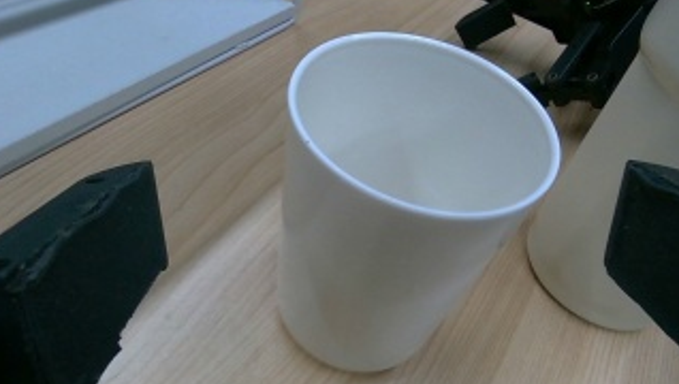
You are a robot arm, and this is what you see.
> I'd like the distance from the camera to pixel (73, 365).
6.2 centimeters
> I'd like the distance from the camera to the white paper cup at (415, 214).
9.7 centimeters
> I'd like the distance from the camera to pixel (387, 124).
15.6 centimeters
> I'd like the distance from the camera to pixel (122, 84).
23.7 centimeters
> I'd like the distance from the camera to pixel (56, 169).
21.4 centimeters
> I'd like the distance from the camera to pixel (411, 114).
15.4 centimeters
